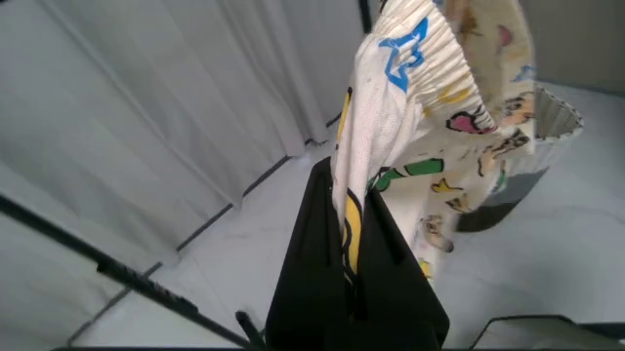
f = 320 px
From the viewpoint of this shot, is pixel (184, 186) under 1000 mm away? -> no
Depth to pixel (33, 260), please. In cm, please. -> Somewhere near 108.9 cm.
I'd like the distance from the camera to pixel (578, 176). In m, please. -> The depth is 1.158 m.
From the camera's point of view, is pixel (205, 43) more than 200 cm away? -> no
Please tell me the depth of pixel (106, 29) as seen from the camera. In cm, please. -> 89.7 cm from the camera.
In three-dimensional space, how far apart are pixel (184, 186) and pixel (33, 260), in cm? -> Somewhere around 55.6 cm.
